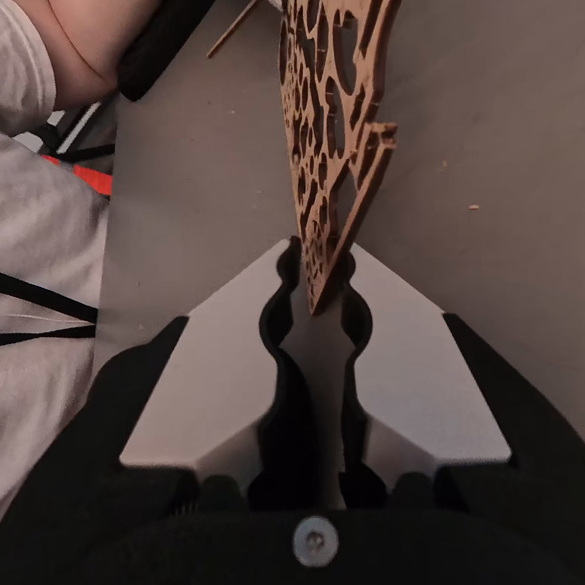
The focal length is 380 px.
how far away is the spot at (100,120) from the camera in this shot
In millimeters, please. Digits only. 2852
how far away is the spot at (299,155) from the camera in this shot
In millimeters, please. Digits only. 169
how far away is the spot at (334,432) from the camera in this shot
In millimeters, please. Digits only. 145
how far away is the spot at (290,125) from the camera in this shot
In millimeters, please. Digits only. 182
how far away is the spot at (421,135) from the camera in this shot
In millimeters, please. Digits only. 147
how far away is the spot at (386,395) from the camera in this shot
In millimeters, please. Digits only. 75
